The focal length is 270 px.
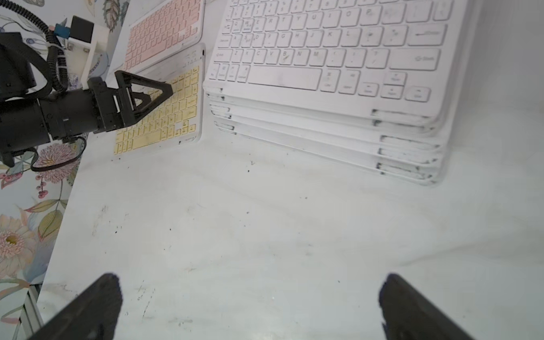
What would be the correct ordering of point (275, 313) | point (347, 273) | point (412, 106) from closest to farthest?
point (412, 106) → point (347, 273) → point (275, 313)

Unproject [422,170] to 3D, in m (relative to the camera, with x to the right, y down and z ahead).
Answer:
(0.110, -0.001, 0.211)

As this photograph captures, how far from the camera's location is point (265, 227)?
29.3 cm

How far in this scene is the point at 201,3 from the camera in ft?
1.352

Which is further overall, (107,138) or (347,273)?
(107,138)

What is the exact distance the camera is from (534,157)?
191mm

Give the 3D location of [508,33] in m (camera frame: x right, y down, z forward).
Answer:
(0.173, -0.095, 0.204)

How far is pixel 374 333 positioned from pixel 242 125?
21.8cm

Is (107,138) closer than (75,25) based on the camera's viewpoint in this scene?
No

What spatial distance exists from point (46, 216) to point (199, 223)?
1.743 feet

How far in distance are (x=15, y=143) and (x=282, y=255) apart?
0.313m

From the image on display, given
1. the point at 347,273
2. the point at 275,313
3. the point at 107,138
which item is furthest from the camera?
the point at 107,138

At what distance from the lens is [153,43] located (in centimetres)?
47.8

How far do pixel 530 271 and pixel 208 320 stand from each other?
283 mm

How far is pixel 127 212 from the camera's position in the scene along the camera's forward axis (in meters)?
0.441

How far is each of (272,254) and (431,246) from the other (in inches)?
5.48

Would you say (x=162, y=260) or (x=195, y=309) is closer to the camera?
(x=195, y=309)

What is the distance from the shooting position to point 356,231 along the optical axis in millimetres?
244

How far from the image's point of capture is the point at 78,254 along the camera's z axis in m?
0.510

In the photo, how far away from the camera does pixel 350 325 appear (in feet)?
0.781

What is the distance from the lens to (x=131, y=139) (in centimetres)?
47.0

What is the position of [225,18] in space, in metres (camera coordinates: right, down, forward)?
(-0.058, -0.176, 0.312)

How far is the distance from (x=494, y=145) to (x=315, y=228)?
0.483ft
